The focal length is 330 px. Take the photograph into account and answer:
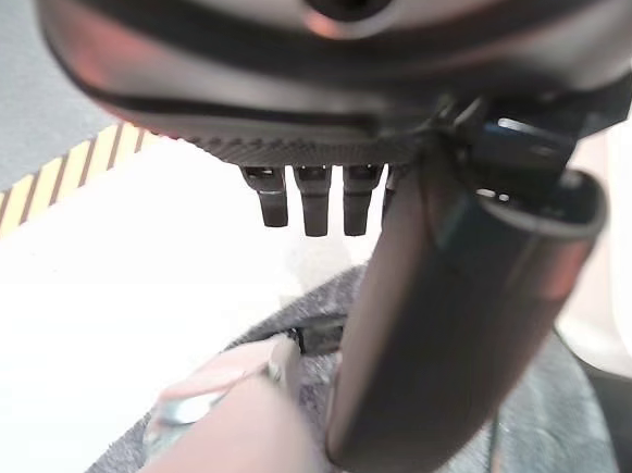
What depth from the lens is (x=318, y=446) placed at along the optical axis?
0.184 metres

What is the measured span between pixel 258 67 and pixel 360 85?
0.66 inches

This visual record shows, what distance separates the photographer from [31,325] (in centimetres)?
61.7

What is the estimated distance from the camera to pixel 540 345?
0.228ft

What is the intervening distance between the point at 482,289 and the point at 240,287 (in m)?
0.597

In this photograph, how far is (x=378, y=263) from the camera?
0.289 ft

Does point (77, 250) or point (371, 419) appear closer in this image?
point (371, 419)

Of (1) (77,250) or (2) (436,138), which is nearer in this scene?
(2) (436,138)

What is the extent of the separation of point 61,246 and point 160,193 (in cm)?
20.4

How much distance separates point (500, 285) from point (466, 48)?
0.139ft

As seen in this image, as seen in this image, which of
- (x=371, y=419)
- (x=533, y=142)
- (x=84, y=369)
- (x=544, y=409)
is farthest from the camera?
(x=84, y=369)

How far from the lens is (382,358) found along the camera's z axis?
0.270ft

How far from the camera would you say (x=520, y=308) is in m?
0.062

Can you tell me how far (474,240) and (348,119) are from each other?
33 mm

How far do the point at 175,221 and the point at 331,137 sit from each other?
0.652 metres

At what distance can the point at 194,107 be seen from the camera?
6.0cm

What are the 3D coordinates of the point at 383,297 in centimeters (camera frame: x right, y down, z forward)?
(1.7, 1.5, 8.1)

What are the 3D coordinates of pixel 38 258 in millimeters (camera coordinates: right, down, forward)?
(-517, 42, 654)

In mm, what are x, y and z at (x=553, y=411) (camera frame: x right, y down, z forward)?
(156, 115, 201)

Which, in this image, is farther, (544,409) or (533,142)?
(544,409)

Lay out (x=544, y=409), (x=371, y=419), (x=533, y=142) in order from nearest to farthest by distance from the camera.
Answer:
1. (x=533, y=142)
2. (x=371, y=419)
3. (x=544, y=409)

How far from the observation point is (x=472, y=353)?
0.229ft

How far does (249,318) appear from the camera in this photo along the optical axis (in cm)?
61.5
